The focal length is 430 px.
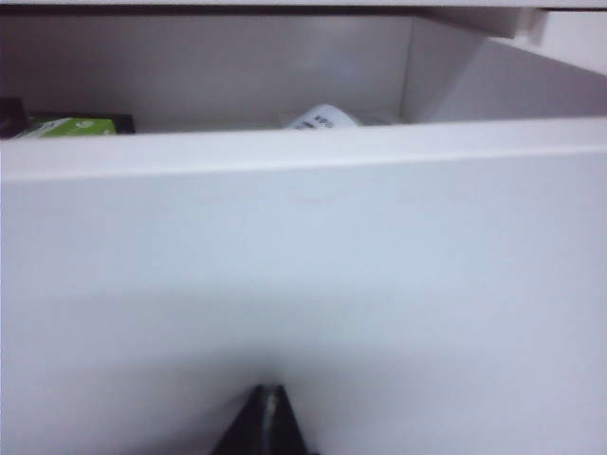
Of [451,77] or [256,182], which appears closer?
[256,182]

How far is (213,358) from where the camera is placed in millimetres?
89

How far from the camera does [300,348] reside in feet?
0.296

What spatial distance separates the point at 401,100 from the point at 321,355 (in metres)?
0.466

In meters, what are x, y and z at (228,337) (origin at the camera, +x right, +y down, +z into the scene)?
(-0.017, 0.022, 0.086)

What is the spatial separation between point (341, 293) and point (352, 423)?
1.61 inches

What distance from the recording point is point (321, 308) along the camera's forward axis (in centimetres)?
8.6

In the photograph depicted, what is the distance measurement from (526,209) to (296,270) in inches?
1.75

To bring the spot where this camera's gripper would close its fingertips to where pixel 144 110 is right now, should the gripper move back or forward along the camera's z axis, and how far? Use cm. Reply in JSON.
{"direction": "forward", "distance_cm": 39.9}

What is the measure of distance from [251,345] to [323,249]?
1.04 inches

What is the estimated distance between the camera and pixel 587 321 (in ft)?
0.320

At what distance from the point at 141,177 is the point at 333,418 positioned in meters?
0.072

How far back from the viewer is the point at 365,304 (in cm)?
8.7

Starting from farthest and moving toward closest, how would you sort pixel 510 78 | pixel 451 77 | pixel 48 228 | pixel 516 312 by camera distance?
pixel 451 77
pixel 510 78
pixel 516 312
pixel 48 228

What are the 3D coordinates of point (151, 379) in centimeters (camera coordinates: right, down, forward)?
(-3.3, 3.1, 8.9)

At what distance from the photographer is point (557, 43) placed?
1.115 ft

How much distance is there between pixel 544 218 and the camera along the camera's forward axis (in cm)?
8.2

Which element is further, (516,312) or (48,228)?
(516,312)

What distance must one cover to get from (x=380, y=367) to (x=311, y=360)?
0.64 inches

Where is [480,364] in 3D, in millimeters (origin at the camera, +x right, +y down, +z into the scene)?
(39, 32, 100)

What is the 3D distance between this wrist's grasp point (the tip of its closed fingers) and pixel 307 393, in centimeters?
0.9

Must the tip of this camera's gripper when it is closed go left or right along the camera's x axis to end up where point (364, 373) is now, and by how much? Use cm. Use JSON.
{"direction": "right", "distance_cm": 2.1}

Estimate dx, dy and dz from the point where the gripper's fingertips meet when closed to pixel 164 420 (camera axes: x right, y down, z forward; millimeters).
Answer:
(-23, 5, 1)

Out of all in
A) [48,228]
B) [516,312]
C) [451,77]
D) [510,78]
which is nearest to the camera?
[48,228]

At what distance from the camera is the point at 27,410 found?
8.9 cm

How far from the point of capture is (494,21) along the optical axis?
33.9 centimetres

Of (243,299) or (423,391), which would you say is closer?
(243,299)
